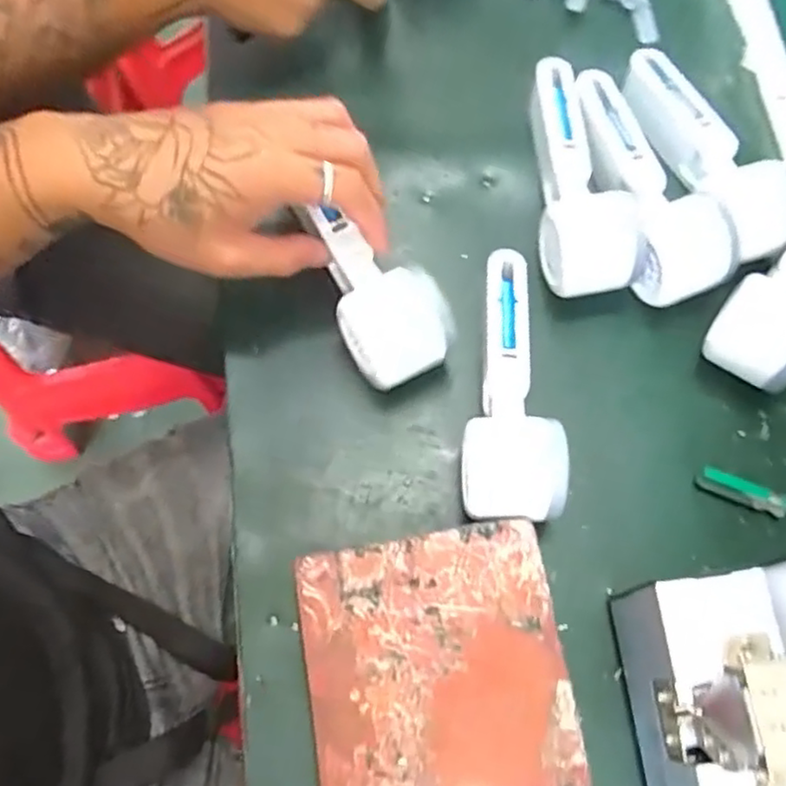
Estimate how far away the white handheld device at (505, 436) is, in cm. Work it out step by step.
Edge pixels: (515, 251), (513, 521)
Real span ≈ 16.2 cm
Span in the image = √((515 - 513)² + (521 - 251)²) = 270 px
Focal length ≈ 680 px
Distance = focal length × real span / span in the image = 680 × 16.2 / 270 = 40.8 cm
